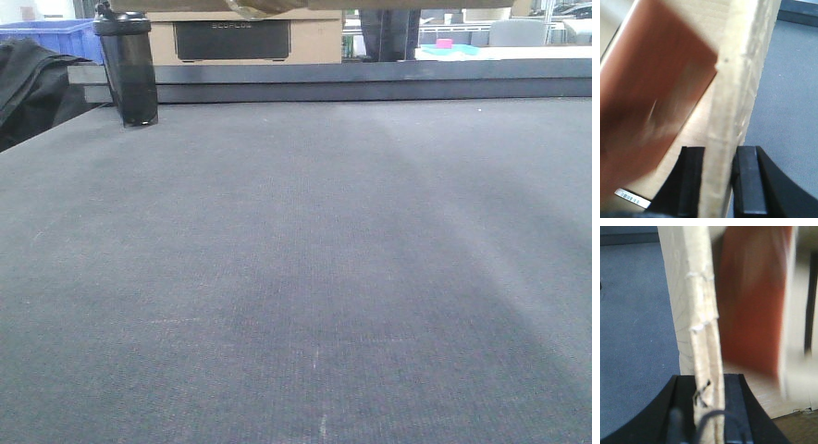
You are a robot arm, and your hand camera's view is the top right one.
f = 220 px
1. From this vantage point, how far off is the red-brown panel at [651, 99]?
Around 16.4 cm.
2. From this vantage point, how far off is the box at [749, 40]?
Around 8.2 cm.
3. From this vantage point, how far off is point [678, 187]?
Around 8.3 cm.
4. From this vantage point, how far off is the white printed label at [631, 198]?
Around 25.5 cm.
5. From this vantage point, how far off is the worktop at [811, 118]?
Around 54.8 cm.
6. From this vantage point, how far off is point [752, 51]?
Around 8.9 cm.
